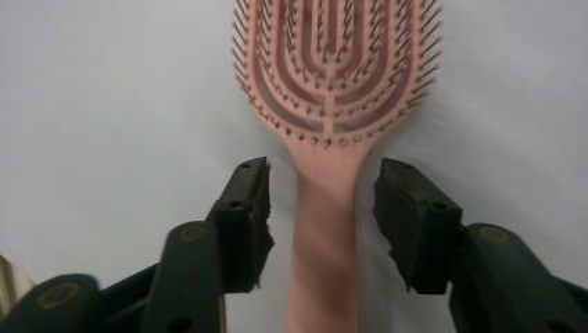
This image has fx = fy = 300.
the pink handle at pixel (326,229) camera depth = 4.3 inches
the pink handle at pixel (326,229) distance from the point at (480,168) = 2.6 inches
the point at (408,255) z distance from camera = 3.0 inches
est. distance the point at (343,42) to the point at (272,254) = 3.6 inches
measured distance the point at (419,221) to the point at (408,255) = 0.4 inches
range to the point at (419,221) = 2.8 inches
